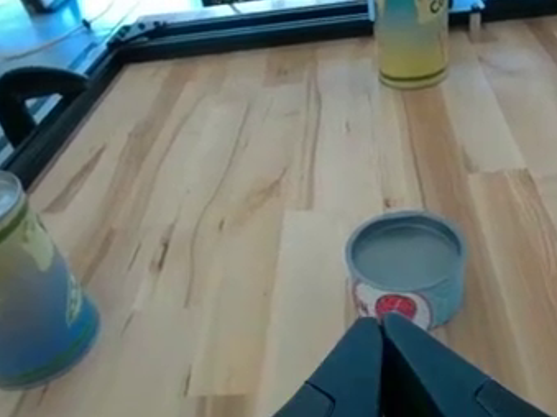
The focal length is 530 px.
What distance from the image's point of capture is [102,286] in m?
0.354

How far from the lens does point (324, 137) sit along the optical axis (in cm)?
45.5

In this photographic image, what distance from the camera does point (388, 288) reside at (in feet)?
0.868

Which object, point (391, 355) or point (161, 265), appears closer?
point (391, 355)

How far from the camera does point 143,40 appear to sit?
683mm

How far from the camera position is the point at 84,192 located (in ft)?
1.479

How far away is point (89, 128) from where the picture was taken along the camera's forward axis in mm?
547

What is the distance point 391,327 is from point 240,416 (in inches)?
7.25

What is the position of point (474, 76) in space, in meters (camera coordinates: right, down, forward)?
(0.186, -0.125, 0.497)

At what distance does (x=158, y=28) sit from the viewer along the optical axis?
0.700 m

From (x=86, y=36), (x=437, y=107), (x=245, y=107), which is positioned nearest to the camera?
(x=437, y=107)

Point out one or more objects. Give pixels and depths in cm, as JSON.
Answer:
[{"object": "short can", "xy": [405, 268], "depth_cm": 28.1}]

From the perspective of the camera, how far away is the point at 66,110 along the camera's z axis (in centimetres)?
55.2

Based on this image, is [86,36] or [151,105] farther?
[86,36]

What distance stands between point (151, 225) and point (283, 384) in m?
0.179

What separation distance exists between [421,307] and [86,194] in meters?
0.298

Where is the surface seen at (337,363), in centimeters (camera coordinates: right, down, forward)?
(0.9, 2.4, 7.9)

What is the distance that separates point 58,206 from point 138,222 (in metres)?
0.083
